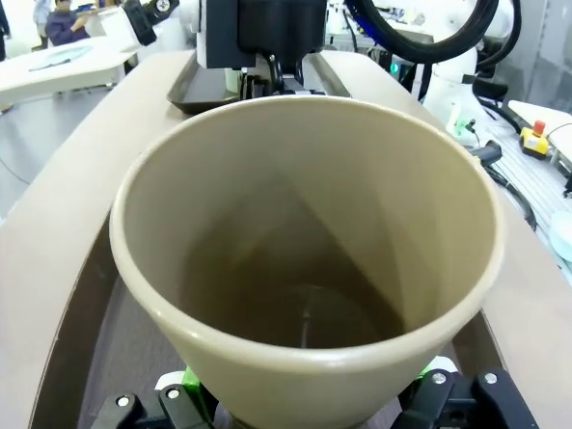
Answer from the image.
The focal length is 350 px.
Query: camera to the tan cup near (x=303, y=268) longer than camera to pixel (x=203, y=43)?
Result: No.
